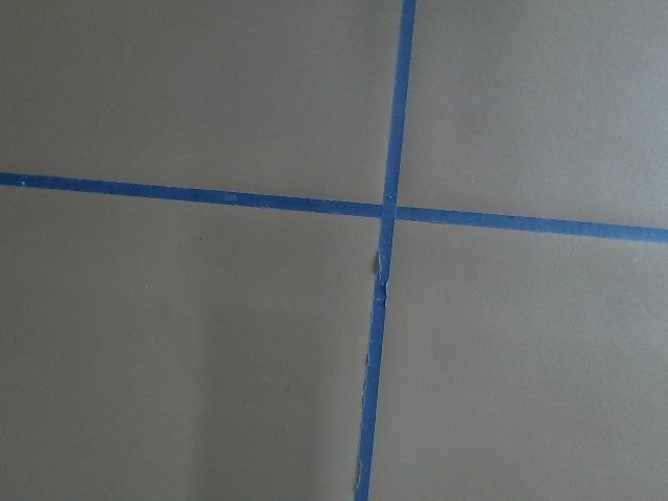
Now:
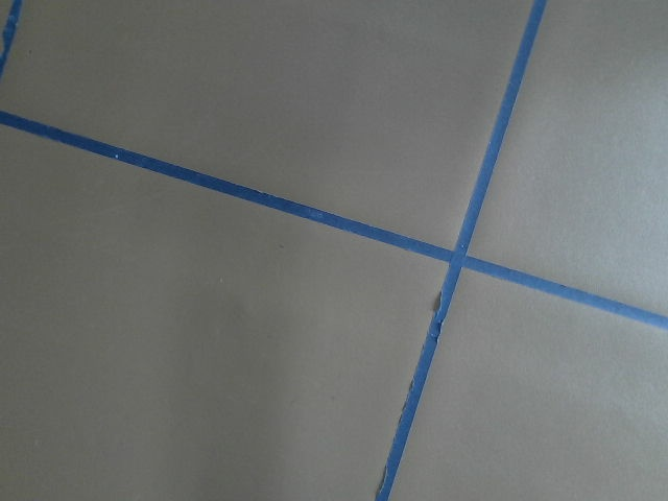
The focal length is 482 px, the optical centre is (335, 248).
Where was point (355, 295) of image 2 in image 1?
[287, 274]
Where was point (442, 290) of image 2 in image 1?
[378, 249]
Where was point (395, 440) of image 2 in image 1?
[362, 425]
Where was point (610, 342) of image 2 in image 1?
[581, 269]
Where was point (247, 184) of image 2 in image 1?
[154, 181]
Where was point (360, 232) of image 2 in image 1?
[279, 206]
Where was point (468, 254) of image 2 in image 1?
[398, 204]
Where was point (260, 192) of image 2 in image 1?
[168, 187]
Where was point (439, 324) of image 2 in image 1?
[384, 286]
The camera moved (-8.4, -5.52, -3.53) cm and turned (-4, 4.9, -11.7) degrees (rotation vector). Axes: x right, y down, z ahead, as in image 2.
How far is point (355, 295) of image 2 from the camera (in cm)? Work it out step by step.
In image 1: (287, 274)
Lens distortion: small
Without the rotation = (287, 274) rotated by (4, -4.9, 11.7) degrees = (244, 226)
Disparity in x = 244 - 355 = -111 px
Pixels from centre = 244 - 335 = -91 px
Depth = (focal length × move right - pixels from centre × move ahead) / disparity = (482 × (-8.4) - (-91) × (-3.53)) / (-111) = (-4048.8 - 321.23) / (-111) = -4370.03 / (-111) = 39.4 cm
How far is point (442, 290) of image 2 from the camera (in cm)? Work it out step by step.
In image 1: (378, 249)
Lens distortion: small
Without the rotation = (378, 249) rotated by (4, -4.9, 11.7) degrees = (339, 220)
Disparity in x = 339 - 442 = -103 px
Pixels from centre = 339 - 335 = 4 px
Depth = (focal length × move right - pixels from centre × move ahead) / disparity = (482 × (-8.4) - 4 × (-3.53)) / (-103) = (-4048.8 - (-14.12)) / (-103) = -4034.68 / (-103) = 39.2 cm
